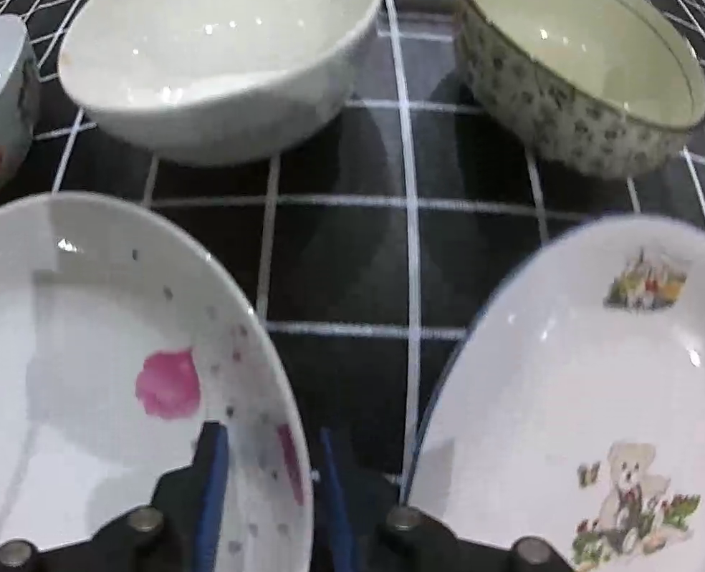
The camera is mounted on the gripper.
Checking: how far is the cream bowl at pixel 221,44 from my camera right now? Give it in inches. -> Roughly 6.5 inches from the viewpoint.
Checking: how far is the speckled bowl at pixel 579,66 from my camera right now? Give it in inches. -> Roughly 6.4 inches from the viewpoint.
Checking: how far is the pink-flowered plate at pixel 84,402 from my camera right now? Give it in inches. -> Roughly 5.1 inches from the viewpoint.
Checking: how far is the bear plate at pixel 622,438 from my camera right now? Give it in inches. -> Roughly 5.0 inches from the viewpoint.
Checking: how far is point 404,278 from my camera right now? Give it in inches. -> Roughly 6.0 inches from the viewpoint.
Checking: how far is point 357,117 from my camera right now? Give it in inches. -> Roughly 6.9 inches from the viewpoint.
